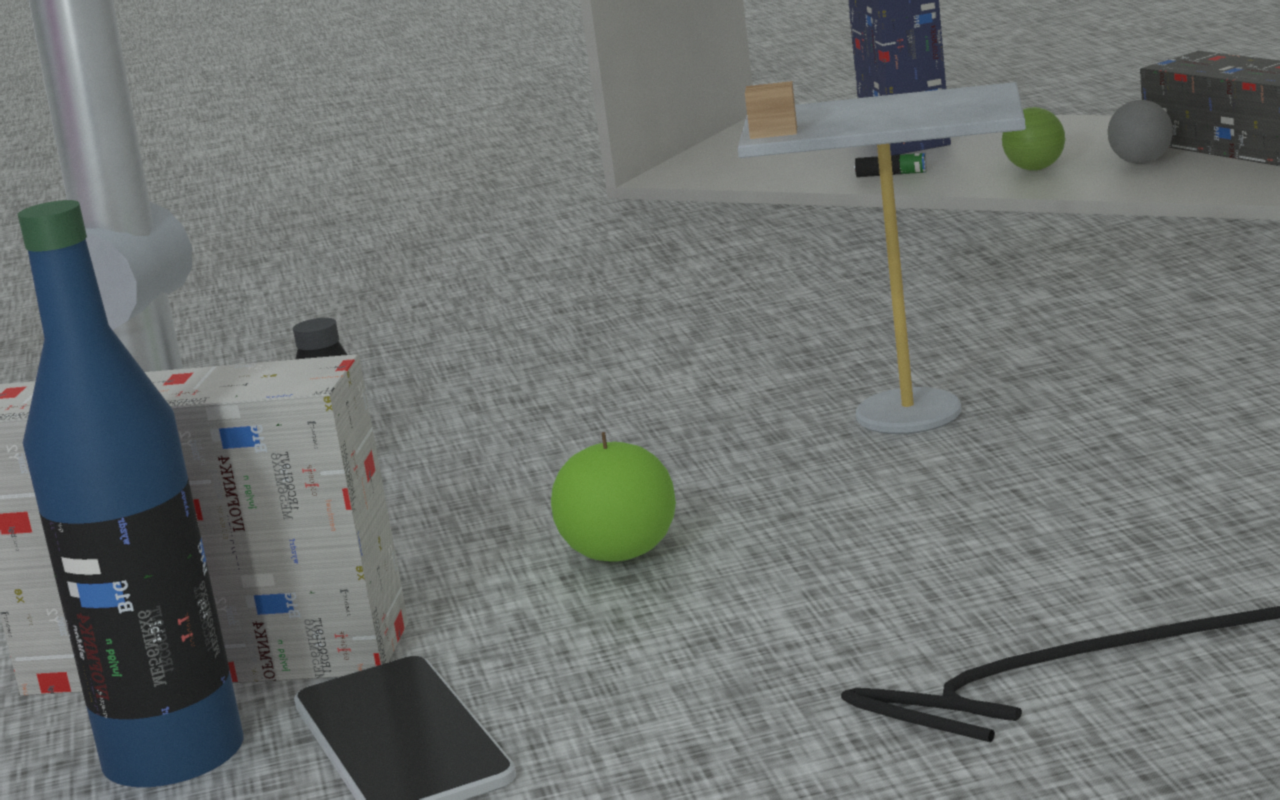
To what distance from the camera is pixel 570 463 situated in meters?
1.316

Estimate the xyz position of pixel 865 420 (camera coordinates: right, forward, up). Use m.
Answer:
(0.152, 1.478, -0.014)

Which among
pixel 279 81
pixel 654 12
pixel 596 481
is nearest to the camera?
pixel 596 481

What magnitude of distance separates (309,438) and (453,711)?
0.543 feet

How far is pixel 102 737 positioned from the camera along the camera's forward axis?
44.91 inches

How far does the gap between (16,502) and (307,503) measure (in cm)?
16.6

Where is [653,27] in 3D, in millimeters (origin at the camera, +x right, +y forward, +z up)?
(13, 2169, 367)

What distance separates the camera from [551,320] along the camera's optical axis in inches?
70.82

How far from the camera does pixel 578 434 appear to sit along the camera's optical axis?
154.3 cm

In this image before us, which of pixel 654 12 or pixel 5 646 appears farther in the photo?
pixel 654 12

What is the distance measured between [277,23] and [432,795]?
8.193 feet

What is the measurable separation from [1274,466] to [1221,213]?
0.533 meters

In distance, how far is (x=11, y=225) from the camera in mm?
2364

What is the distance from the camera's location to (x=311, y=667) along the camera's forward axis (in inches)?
48.45

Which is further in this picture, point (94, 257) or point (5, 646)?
point (94, 257)

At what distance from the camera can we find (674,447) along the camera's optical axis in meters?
1.496

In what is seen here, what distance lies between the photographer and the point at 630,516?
50.92 inches
